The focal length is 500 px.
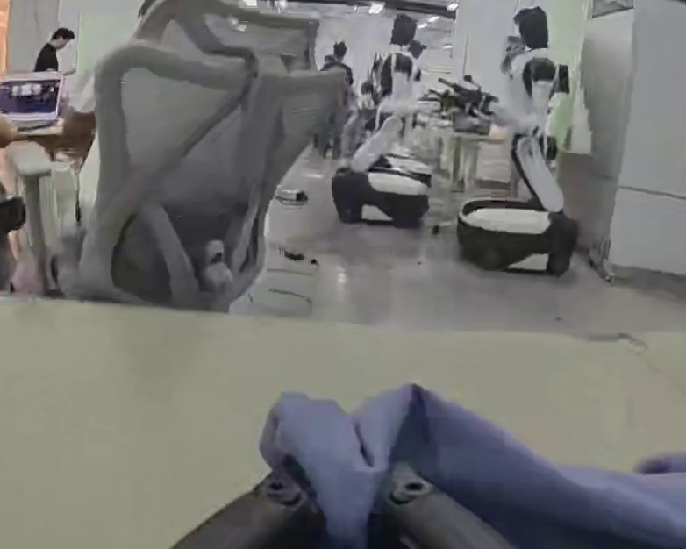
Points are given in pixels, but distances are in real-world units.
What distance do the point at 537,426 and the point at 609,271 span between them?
2.574 metres

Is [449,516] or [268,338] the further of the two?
[268,338]

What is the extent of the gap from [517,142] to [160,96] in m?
2.356

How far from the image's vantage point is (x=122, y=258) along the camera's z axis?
94.7 cm

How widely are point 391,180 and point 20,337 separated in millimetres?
3017

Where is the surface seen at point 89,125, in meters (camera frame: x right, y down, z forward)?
(-0.659, -0.380, 1.149)

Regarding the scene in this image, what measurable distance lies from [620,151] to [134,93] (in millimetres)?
2786

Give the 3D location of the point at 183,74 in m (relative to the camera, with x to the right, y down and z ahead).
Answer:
(-0.255, -0.317, 0.729)

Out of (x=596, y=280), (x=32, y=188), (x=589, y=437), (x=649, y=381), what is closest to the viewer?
(x=589, y=437)

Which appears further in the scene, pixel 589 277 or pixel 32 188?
pixel 589 277

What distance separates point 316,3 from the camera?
673.5 centimetres

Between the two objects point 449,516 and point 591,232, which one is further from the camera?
point 591,232

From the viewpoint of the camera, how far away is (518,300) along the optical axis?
2.360 m

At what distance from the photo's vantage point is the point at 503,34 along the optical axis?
196.67 inches

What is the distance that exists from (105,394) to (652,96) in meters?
3.060

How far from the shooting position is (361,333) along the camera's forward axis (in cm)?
86.0

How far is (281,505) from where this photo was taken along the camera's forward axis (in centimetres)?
9.1

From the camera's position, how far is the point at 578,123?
10.077ft

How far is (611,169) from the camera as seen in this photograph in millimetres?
2749

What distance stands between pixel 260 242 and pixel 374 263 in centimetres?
157.6

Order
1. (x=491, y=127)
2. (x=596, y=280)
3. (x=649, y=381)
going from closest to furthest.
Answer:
(x=649, y=381) < (x=596, y=280) < (x=491, y=127)

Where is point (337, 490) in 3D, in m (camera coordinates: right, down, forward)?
(-0.001, 0.045, 0.099)

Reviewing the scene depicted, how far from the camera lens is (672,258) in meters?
2.749
